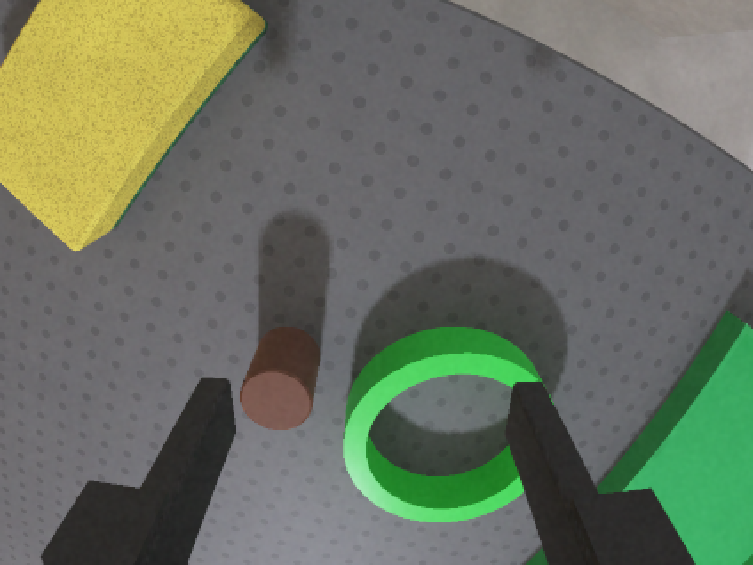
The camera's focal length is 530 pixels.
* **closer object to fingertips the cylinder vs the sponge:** The cylinder.
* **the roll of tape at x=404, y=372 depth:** 207 mm.
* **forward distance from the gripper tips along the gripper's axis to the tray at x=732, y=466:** 77 mm.
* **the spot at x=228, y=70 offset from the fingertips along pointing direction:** 66 mm.
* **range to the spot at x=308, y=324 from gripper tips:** 82 mm.
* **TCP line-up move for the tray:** Right: 222 mm, down: 107 mm.
